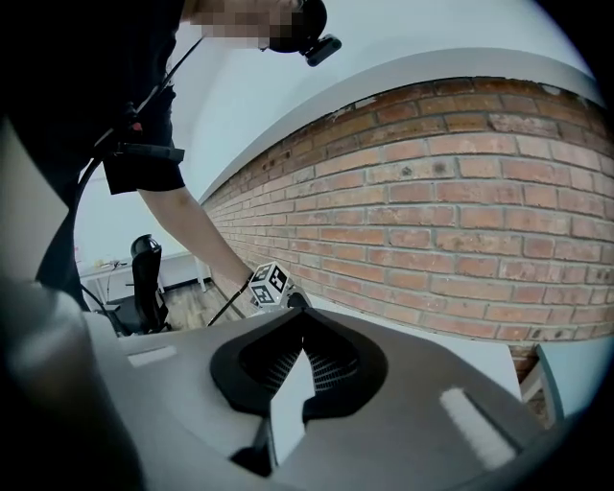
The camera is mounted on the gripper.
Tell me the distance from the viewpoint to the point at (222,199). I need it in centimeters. About 120.9 centimeters.
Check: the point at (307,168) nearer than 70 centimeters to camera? Yes.
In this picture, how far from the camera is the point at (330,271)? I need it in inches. It's roughly 20.6 inches from the lens.
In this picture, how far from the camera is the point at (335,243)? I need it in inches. Maybe 19.2 inches.
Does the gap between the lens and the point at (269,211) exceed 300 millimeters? Yes.
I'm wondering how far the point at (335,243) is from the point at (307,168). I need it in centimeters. Best guess: 29.8 centimeters.
